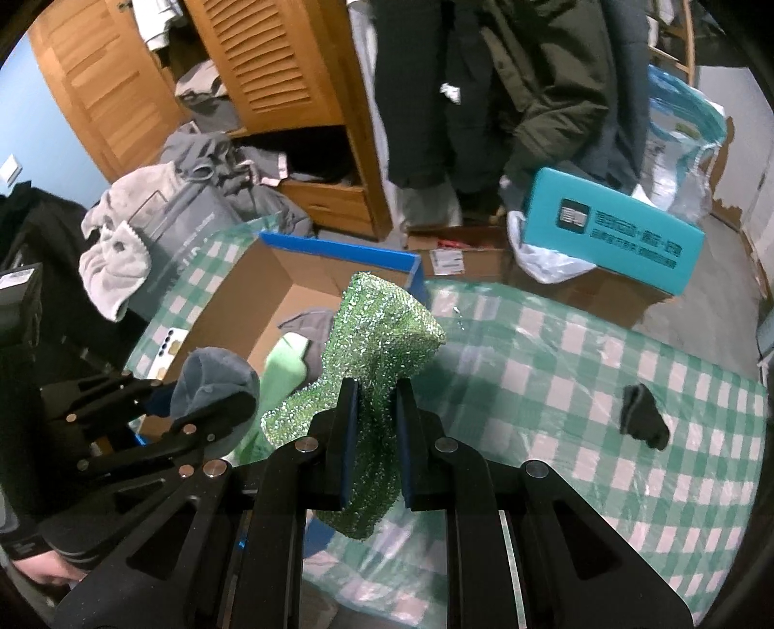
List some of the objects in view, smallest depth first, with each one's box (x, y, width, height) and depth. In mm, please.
- light green sock: [229, 332, 82, 133]; 307 mm
- cardboard box: [165, 233, 261, 149]; 422 mm
- white plastic bag: [507, 211, 89, 73]; 437 mm
- cardboard box: [508, 264, 162, 65]; 444 mm
- cardboard box: [407, 226, 106, 56]; 672 mm

